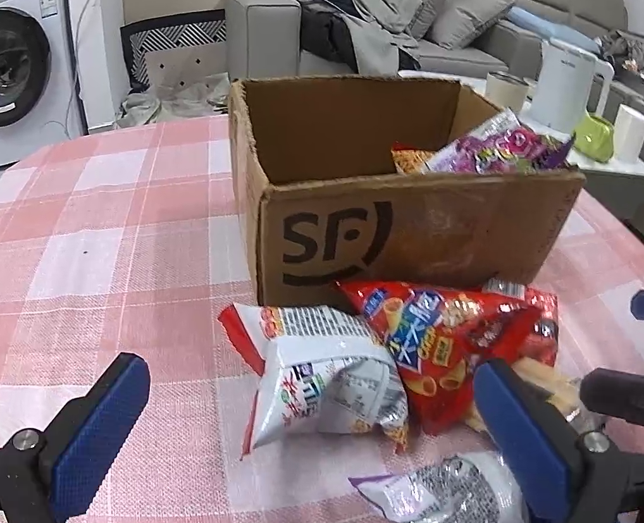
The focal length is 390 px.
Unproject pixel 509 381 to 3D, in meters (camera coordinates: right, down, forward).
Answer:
(0.051, 0.033, 0.094)

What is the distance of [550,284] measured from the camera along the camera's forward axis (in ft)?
0.885

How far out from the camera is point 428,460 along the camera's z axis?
0.174 metres

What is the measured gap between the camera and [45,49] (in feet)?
3.288

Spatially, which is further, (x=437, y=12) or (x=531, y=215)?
(x=437, y=12)

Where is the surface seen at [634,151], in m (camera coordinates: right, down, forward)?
(0.820, -0.273, 0.744)

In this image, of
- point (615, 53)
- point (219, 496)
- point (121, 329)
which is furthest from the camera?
point (615, 53)

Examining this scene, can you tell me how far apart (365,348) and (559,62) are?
0.959 m

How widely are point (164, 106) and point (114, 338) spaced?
5.558 feet

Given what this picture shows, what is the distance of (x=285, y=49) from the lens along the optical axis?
3.846 ft

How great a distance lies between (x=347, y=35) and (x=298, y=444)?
4.399 feet

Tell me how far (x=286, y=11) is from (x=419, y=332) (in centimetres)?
124.1

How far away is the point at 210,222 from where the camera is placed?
313 mm

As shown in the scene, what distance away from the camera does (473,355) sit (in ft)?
0.533

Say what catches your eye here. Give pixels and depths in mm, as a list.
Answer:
- orange pack (410,159): 288 mm
- purple snack pack (505,145): 227 mm

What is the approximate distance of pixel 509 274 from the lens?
24.4 cm

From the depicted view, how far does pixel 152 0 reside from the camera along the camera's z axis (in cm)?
148.0

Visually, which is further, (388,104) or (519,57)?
(519,57)
